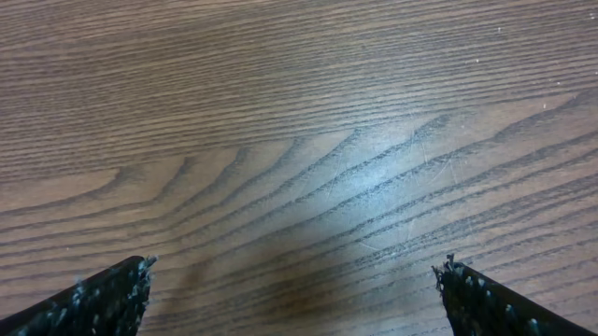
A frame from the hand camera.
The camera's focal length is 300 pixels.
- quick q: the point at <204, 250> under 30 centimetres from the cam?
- yep
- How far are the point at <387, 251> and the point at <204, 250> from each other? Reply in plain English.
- It's about 9.3 centimetres.
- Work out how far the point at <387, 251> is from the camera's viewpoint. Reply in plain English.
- Its depth is about 14.9 centimetres.
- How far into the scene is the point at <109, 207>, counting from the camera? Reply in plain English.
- It's roughly 16.6 centimetres from the lens.
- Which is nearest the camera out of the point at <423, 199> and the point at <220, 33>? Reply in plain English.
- The closer one is the point at <423, 199>.
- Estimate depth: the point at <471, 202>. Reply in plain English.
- The point at <471, 202> sits about 15.1 centimetres away.
